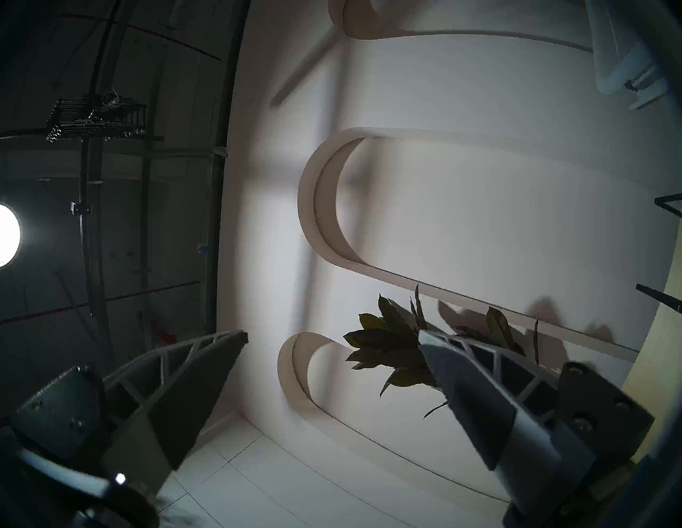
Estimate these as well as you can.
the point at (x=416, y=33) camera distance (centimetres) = 130
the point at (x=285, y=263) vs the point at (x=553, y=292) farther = point at (x=285, y=263)
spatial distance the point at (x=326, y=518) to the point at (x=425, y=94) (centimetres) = 270
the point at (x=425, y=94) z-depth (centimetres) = 117
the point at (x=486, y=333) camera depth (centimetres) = 115
